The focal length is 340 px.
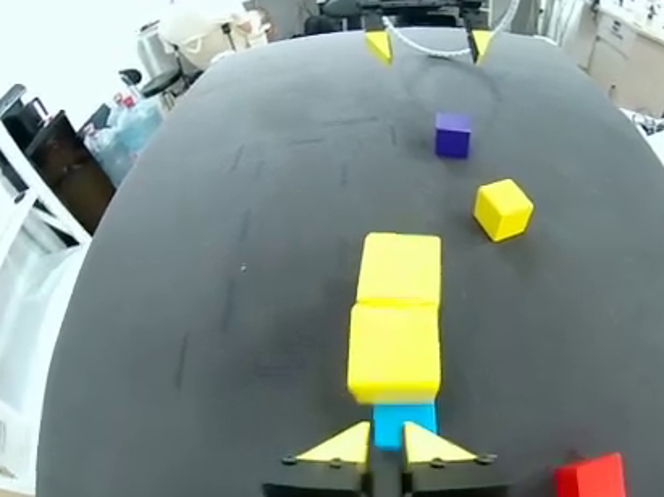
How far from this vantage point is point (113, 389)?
0.214 meters

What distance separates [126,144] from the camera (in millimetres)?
1633

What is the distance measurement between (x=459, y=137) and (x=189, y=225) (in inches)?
10.06

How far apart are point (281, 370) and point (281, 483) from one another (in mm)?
140

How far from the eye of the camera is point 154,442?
0.184 metres

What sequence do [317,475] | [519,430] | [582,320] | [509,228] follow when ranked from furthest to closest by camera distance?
[509,228] > [582,320] > [519,430] > [317,475]

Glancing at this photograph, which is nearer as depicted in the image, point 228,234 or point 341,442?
point 341,442

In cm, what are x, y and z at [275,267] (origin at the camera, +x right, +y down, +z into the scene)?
(-4.2, 1.3, 25.2)

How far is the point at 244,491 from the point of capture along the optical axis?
159mm

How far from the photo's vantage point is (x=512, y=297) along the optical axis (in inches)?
7.99

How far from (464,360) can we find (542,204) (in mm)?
159

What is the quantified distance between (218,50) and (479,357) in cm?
204.1

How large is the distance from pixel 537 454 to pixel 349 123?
34.4 cm

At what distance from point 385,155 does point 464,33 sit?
17.17 inches

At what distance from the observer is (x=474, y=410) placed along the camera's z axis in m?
0.165

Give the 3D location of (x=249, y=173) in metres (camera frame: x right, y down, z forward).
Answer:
(-0.083, -0.076, 0.330)

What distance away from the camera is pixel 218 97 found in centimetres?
47.3

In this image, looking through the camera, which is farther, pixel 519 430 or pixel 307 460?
pixel 519 430

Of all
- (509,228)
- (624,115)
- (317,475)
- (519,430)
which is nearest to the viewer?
(317,475)

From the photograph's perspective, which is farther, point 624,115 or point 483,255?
point 624,115

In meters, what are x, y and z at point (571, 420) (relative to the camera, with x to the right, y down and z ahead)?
(0.140, 0.099, 0.146)

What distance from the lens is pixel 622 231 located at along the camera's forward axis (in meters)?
0.218

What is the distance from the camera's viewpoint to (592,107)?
0.337 metres
